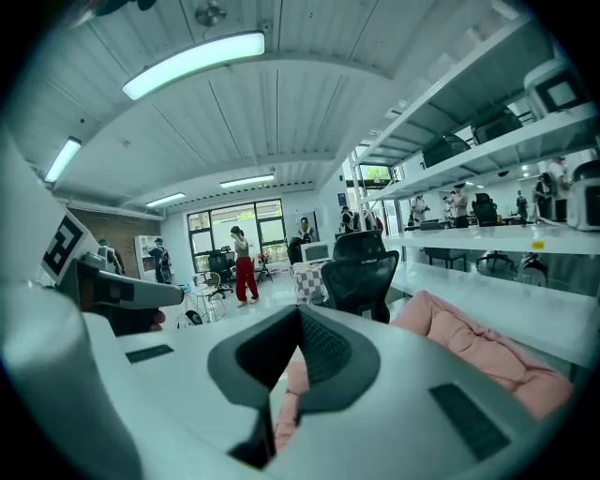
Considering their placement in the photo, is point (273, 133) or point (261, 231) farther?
point (261, 231)

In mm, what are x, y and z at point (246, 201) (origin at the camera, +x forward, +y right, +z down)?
(4467, -1794, -1148)

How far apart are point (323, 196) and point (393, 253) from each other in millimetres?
4082

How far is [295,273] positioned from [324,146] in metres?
2.46

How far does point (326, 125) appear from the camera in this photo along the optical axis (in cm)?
190.4

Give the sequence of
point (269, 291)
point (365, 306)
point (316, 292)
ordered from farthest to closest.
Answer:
point (269, 291)
point (316, 292)
point (365, 306)

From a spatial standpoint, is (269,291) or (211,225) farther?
(211,225)

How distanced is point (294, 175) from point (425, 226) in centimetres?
338.8

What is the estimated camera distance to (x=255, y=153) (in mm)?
2378

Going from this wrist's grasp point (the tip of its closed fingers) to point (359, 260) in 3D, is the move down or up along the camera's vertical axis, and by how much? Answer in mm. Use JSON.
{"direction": "down", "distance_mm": 84}

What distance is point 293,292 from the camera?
2.83 metres

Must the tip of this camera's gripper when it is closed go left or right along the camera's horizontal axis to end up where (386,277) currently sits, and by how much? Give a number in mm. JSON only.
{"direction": "right", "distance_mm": 558}

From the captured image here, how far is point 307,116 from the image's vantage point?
1.68m

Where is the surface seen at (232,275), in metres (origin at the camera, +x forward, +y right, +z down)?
(3.692, -1.892, 1.129)

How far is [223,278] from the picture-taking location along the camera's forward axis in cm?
320.4

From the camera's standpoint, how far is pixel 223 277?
126.14 inches

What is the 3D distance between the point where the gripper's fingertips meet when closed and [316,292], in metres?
1.22

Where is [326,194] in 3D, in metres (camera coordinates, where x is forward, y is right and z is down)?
(4.586, 0.908, -1.378)

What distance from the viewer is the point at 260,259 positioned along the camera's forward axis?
13.992 ft

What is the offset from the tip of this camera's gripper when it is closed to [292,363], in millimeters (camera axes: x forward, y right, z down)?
(409, -28, 536)

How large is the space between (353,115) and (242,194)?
148.17 inches

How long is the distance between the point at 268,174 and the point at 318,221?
7.473ft

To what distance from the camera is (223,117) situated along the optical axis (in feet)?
4.55

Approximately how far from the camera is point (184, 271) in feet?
12.88

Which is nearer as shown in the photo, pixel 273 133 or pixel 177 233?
pixel 273 133

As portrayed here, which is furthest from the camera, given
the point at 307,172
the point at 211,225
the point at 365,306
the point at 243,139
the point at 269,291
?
the point at 211,225

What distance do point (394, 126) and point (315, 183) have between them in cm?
390.7
